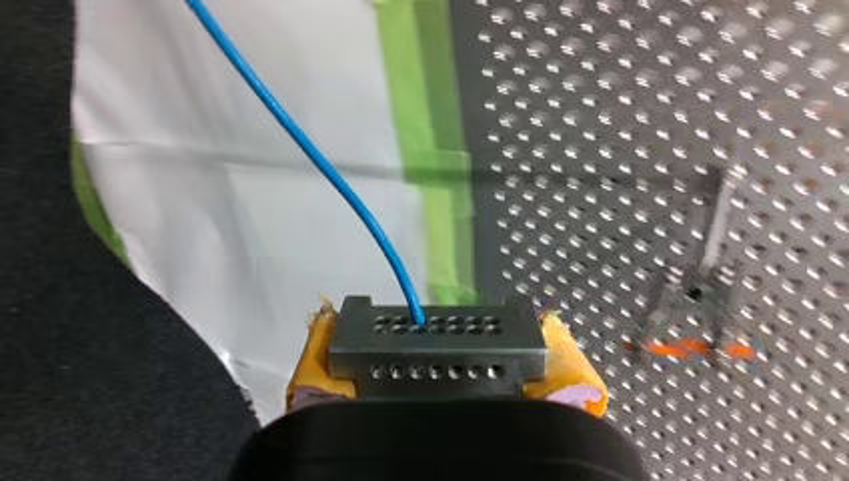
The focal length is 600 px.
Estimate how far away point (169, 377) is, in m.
0.655
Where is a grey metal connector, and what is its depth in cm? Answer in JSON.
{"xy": [437, 335], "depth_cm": 11.7}
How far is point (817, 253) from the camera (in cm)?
32.5
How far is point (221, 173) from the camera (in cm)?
52.9
